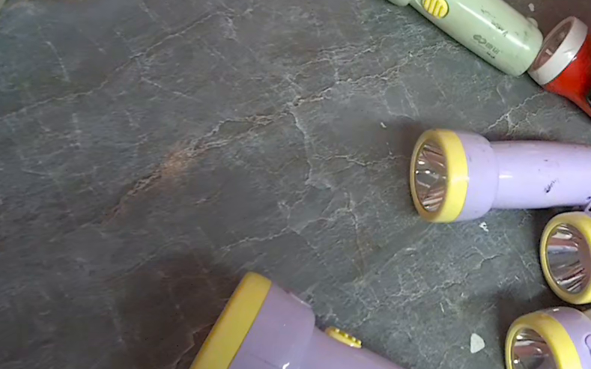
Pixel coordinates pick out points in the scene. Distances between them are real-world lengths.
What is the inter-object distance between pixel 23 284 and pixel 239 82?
4.70 inches

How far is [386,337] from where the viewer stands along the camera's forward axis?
248 mm

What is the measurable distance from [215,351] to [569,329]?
151 mm

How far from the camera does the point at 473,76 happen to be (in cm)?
31.3

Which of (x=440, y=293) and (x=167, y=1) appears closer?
(x=440, y=293)

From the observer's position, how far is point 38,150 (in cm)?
25.5

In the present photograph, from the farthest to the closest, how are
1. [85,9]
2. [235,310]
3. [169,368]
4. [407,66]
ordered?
[407,66] → [85,9] → [169,368] → [235,310]

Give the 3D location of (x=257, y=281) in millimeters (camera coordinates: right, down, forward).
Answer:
(-11, 33, 210)

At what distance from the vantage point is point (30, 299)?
23.6 centimetres

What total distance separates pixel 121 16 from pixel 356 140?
13.1cm

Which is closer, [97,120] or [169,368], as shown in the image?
[169,368]

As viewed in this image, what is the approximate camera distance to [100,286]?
240mm

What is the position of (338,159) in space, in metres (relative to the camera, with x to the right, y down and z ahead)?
(0.025, -0.013, 0.276)

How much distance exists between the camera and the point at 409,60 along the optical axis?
307 mm

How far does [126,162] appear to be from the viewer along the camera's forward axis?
25.9cm

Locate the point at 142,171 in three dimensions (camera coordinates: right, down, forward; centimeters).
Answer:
(-6.4, -0.7, 25.9)

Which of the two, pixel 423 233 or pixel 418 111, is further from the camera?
pixel 418 111

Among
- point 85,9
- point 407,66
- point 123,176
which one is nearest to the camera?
point 123,176

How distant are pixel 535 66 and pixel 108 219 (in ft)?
0.826

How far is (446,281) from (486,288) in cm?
2.4

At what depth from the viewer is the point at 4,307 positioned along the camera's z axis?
0.233 m

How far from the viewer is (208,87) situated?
0.913 feet

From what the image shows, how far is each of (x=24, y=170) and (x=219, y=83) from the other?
8.7cm
